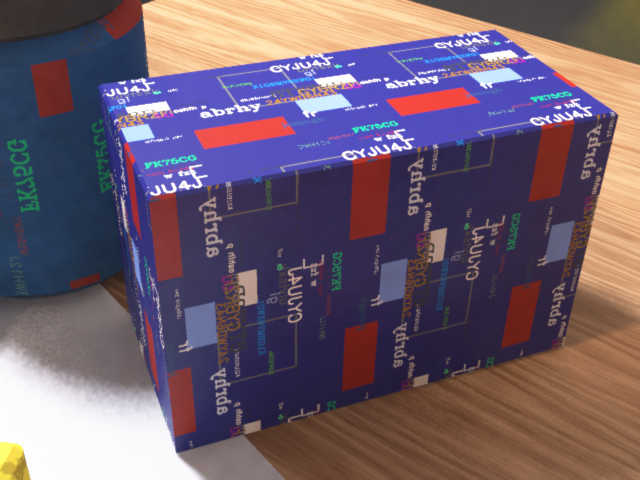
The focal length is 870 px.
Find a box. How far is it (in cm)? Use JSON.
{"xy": [348, 223], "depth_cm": 21.2}
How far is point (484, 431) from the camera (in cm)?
24.4
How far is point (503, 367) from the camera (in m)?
0.266
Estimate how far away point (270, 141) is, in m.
0.209
